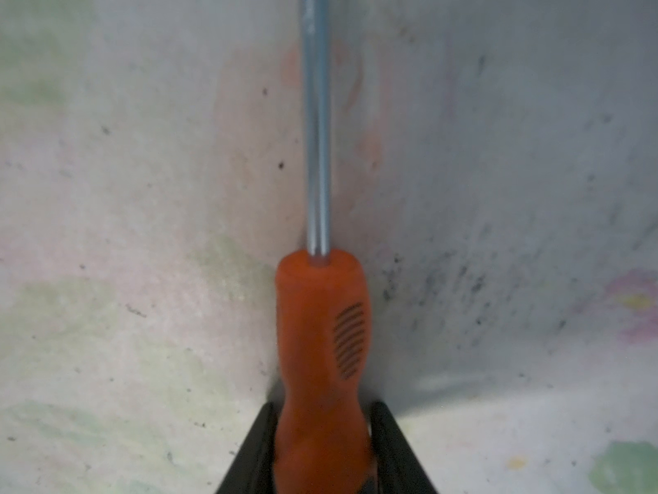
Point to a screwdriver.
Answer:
[320,342]

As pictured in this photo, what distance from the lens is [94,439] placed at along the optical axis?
0.10 m

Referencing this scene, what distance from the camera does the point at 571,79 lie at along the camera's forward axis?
5.5 cm

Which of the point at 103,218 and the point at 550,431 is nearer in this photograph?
the point at 103,218

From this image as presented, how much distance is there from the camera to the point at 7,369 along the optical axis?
8.7 centimetres

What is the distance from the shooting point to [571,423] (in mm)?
96

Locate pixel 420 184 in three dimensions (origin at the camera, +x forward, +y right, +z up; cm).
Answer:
(6.3, 2.0, 1.3)

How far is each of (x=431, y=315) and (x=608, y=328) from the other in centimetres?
5.0

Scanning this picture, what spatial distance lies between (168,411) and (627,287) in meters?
0.14

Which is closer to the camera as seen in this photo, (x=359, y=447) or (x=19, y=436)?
(x=359, y=447)

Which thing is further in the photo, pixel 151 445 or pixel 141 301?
pixel 151 445

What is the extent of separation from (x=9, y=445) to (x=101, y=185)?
0.400 ft

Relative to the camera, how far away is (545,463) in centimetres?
10.6

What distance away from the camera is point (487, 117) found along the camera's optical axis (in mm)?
58

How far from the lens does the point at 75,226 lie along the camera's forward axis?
0.07 m

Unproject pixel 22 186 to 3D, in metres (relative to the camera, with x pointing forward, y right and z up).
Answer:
(0.063, -0.071, 0.013)

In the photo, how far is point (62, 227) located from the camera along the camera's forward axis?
0.220 feet

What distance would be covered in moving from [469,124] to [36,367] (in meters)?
0.14
